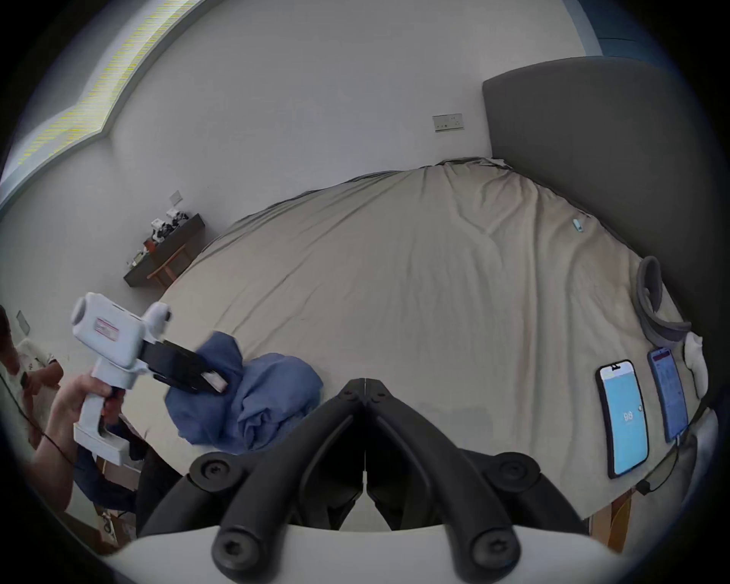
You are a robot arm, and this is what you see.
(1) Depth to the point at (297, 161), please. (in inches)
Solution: 46.7 inches
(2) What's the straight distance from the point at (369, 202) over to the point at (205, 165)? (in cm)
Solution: 140.8 centimeters
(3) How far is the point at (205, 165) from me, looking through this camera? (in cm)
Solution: 116.3 centimeters
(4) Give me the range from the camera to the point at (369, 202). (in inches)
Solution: 32.8 inches
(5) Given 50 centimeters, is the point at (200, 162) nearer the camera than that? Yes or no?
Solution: no
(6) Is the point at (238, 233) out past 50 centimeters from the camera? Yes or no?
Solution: yes
